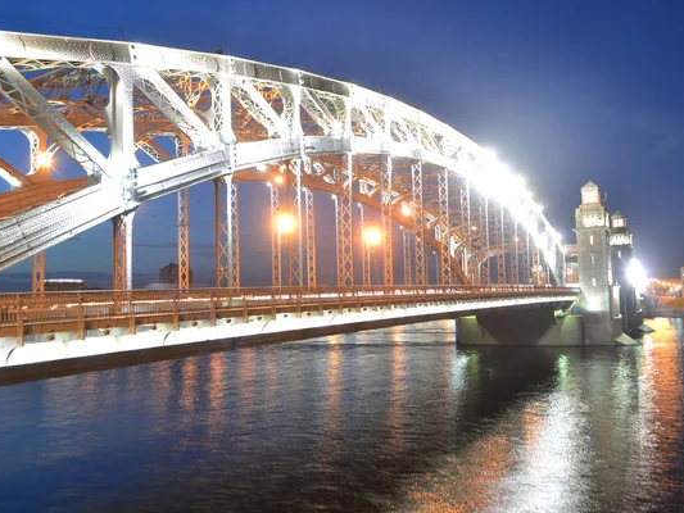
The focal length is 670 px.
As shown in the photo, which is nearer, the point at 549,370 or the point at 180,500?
the point at 180,500

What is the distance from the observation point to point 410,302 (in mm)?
31437

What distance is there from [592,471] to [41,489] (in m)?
18.5

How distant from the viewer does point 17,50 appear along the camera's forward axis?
20.6 metres

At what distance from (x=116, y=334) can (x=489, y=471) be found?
1403 cm

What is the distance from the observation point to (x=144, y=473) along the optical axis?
22.8 m

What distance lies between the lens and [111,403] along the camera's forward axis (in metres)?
35.9

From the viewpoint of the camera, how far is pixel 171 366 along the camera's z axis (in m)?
52.9

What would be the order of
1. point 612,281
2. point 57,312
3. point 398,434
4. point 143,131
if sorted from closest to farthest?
point 57,312 < point 398,434 < point 143,131 < point 612,281

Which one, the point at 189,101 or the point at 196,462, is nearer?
the point at 196,462

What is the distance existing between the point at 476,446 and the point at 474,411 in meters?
7.69

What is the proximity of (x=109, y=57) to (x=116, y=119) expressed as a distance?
2235 mm

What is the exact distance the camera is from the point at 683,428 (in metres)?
29.5

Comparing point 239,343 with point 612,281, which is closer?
point 239,343

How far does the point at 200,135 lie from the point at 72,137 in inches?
235

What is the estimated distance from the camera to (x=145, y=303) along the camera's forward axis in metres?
17.7

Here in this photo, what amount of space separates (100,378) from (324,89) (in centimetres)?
2504

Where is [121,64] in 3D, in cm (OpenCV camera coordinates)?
(-762, -662, 2328)

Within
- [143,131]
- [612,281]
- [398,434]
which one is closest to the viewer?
[398,434]

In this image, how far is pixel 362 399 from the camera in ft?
123

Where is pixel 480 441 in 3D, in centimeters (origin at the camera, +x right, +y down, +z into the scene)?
(583, 780, 2822)

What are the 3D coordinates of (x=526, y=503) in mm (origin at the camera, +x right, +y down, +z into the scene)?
(5595, 7476, 20286)

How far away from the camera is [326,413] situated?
109 feet
